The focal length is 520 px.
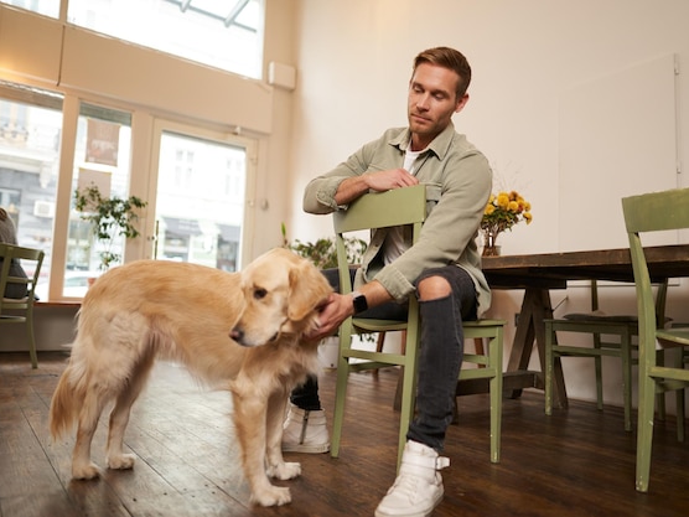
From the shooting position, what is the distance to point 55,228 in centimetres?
545

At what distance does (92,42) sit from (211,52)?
149 cm

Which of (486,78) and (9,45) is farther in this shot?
(9,45)

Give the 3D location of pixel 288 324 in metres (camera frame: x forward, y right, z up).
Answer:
(1.34, -0.15, -0.17)

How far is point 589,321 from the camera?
2709 millimetres

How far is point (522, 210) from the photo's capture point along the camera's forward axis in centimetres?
299

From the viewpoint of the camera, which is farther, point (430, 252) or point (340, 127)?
point (340, 127)

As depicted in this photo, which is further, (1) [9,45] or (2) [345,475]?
(1) [9,45]

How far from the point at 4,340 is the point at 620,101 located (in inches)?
225

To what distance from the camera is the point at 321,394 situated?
3.26 m

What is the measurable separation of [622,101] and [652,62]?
0.87 ft

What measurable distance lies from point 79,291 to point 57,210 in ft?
2.94

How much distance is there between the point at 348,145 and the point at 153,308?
457 centimetres

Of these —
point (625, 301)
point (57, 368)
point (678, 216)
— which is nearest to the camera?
point (678, 216)

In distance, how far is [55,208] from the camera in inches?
216

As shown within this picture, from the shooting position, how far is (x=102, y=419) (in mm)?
2364

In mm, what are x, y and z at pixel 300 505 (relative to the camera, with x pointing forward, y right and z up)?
(1364, -116, -650)

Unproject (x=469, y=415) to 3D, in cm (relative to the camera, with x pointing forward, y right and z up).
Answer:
(274, 66, -84)

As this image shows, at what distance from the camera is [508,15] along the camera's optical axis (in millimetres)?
4143

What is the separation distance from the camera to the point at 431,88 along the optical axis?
1.70 meters

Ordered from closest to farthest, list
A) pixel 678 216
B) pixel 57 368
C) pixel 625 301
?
pixel 678 216
pixel 625 301
pixel 57 368

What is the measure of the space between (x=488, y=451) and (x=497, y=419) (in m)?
0.24

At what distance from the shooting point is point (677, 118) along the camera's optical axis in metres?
3.08
